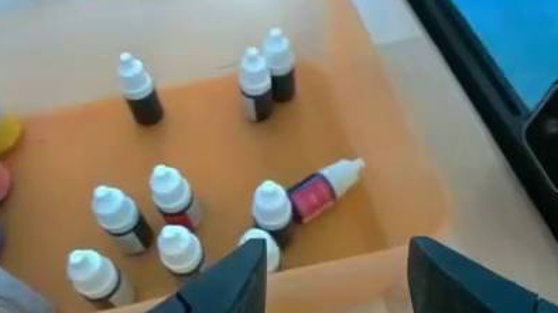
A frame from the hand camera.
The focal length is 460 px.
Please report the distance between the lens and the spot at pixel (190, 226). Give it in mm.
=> Maybe 235 mm.
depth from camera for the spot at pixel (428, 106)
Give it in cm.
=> I'd estimate 28.5 cm.
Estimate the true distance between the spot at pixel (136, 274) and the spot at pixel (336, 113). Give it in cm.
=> About 14.9 cm apart.
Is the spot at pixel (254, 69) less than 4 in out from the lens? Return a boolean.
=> false
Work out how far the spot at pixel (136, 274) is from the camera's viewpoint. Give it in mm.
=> Estimated at 228 mm.
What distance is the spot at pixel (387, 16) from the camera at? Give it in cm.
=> Close to 34.0 cm.
